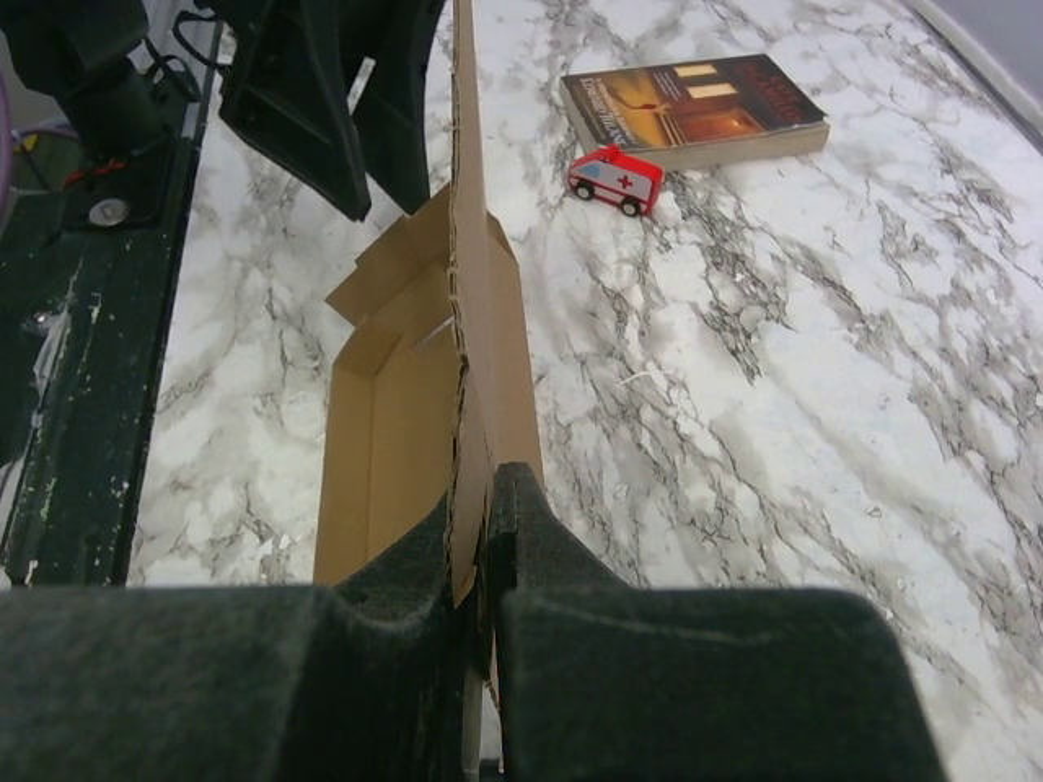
(1) open gripper how much for the red toy ambulance?
Solution: ~3.8cm
(2) Work out how far the red toy ambulance at 607,175 is from the dark book at 708,113.
Solution: ~12.9cm
(3) what length is the red toy ambulance
Solution: ~6.8cm
